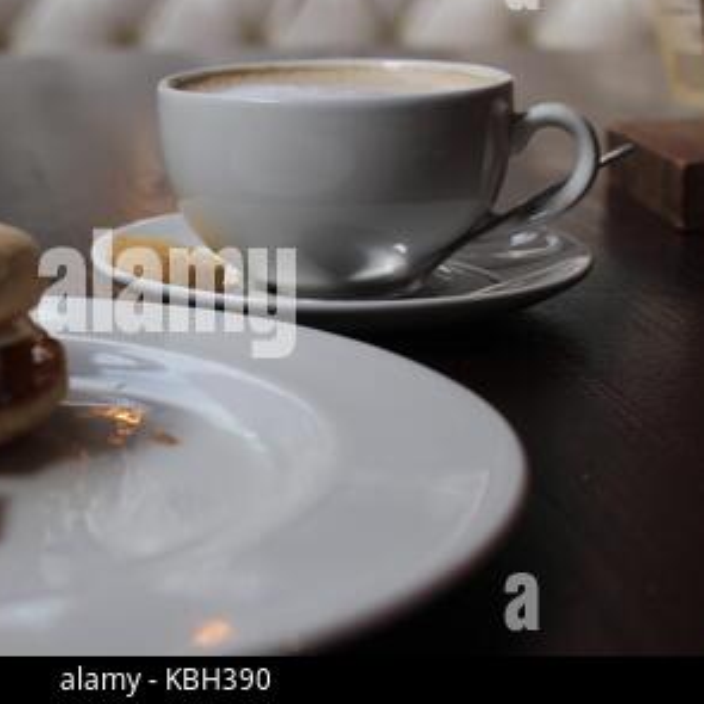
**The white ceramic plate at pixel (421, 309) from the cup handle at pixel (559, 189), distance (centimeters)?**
9.8 centimeters

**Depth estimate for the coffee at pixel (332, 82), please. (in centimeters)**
71.8 centimeters

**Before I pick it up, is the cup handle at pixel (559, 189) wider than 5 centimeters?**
no

